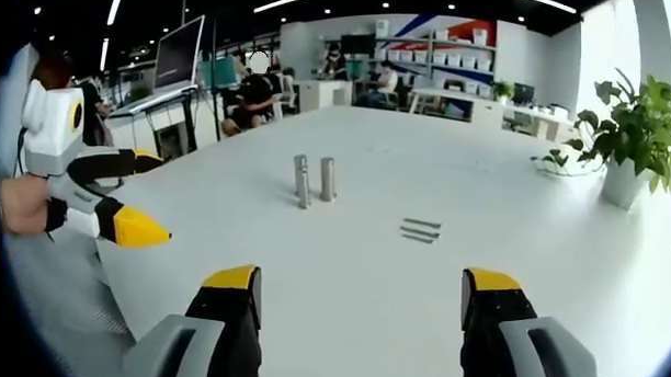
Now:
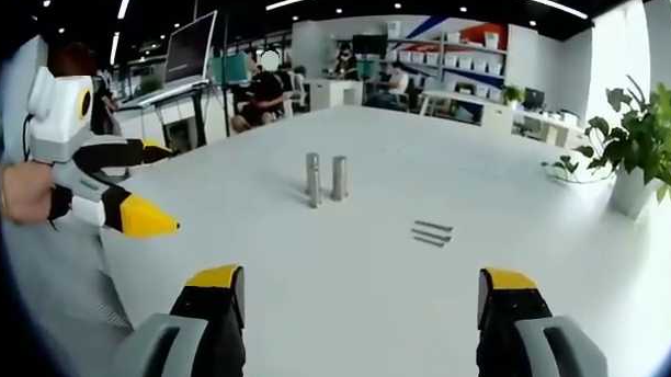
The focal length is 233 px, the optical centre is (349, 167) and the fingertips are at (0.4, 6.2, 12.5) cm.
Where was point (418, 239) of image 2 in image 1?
[406, 237]
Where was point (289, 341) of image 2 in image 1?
[283, 341]
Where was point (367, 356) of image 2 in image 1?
[358, 354]
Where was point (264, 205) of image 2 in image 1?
[255, 208]
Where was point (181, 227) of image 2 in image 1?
[173, 236]
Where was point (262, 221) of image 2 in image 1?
[253, 225]
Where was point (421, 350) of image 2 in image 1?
[410, 347]
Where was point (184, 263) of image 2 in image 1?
[181, 270]
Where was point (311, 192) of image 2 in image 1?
[301, 193]
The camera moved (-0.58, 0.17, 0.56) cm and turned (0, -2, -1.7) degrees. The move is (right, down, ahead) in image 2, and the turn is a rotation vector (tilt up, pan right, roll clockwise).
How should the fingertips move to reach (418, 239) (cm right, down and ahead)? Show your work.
In image 1: (406, 237)
Lens distortion: small
Without the rotation = (406, 237) rotated by (0, 2, 1.7) degrees = (413, 239)
Shift in x = 413 - 418 = -5 px, too small to triangulate
Depth by eye ~ 26.7 cm
Right of the camera ~ 8.4 cm
Down from the camera ~ 8.9 cm
From the fingertips = (right, down, depth) - fingertips = (8.4, 8.9, 26.7) - (0.4, 6.2, 12.5) = (8.0, 2.7, 14.2) cm
If I closed now, would that point be between the fingertips? no
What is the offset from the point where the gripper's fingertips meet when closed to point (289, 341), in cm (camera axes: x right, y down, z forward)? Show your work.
In image 1: (283, 341)
Lens distortion: too large to triangulate
Depth by eye ~ 14.1 cm
Right of the camera ~ -4.7 cm
Down from the camera ~ 13.7 cm
From the fingertips = (right, down, depth) - fingertips = (-4.7, 13.7, 14.1) - (0.4, 6.2, 12.5) = (-5.1, 7.5, 1.6) cm
If I closed now, would that point be between the fingertips? no
